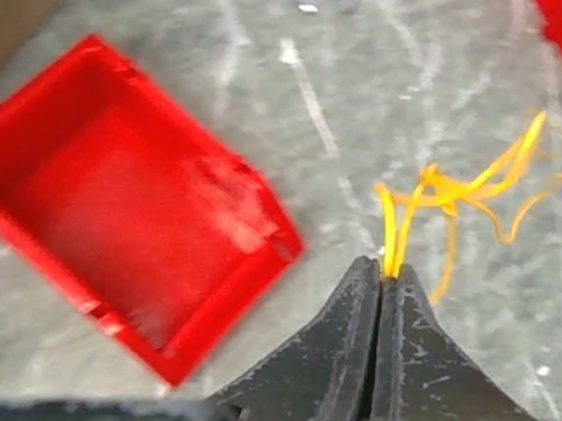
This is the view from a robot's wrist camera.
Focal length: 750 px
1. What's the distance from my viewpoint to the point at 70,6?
55.8 centimetres.
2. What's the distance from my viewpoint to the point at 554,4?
57.1 centimetres.
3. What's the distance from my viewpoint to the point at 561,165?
56.2 centimetres.
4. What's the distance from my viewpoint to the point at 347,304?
11.6 centimetres.
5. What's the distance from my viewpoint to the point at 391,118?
55.8 centimetres.
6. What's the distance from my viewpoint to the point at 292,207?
53.2 centimetres.
